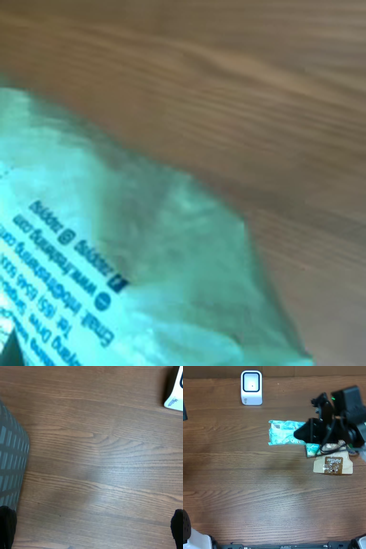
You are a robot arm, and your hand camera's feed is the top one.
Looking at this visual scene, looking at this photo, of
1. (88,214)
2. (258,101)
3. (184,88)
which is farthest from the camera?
(184,88)

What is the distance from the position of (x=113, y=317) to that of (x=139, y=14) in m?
0.355

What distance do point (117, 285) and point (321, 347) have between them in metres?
0.306

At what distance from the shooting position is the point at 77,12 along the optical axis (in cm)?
42.5

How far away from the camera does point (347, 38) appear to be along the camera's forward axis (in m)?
0.331

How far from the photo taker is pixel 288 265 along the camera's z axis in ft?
1.174

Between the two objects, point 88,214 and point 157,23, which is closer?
point 88,214

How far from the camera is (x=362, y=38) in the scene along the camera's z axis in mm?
327

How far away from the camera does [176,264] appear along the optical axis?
72 mm

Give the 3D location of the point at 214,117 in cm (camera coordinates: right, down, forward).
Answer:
(1.8, -4.0, 37.5)

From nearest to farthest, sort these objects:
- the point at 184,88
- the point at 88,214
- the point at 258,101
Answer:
the point at 88,214, the point at 258,101, the point at 184,88

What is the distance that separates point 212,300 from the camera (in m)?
0.070

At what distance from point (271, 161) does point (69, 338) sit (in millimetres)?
298

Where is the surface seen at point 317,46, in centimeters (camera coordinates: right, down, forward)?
(7.2, -7.4, 33.9)

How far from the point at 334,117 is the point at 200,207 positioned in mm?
271

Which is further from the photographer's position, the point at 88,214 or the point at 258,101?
the point at 258,101

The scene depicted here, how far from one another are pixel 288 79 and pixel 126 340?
0.301 meters

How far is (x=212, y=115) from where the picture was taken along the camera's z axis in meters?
0.375

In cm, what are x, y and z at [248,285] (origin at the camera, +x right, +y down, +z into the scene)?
(0.7, 1.2, 7.4)

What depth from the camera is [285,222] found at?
35.7cm

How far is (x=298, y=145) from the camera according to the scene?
0.349 metres
